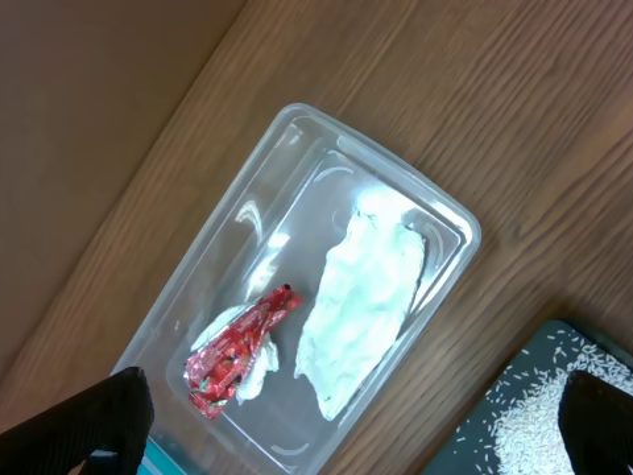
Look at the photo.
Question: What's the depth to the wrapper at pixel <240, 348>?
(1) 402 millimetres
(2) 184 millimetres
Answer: 1

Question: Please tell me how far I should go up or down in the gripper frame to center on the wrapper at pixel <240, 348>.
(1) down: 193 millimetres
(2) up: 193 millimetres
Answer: 1

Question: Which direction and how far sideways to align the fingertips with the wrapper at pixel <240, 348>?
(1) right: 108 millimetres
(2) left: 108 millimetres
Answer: 2

